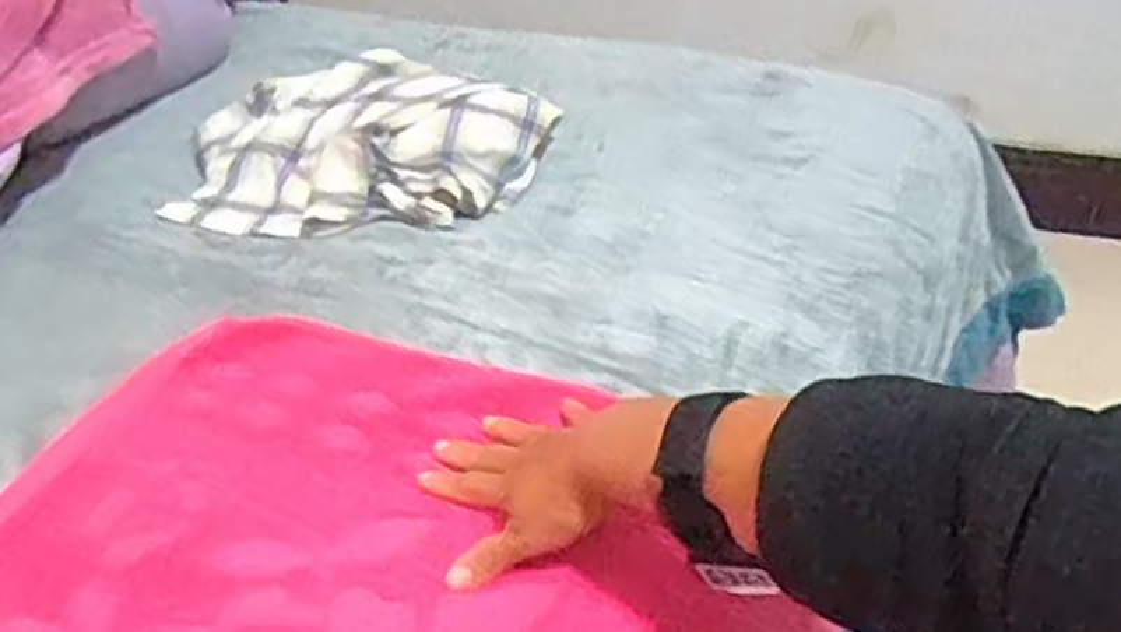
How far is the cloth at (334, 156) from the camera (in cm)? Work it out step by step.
Opposite edges: (194, 146), (561, 120)
Actual size: about 30.3 cm
Apparent size = sqrt((561 - 194)^2 + (146 - 120)^2) = 368 px
Focal length: about 1110 px
Distance from the camera = focal length * actual size / apparent size = 1110 * 30.3 / 368 = 91.4 cm
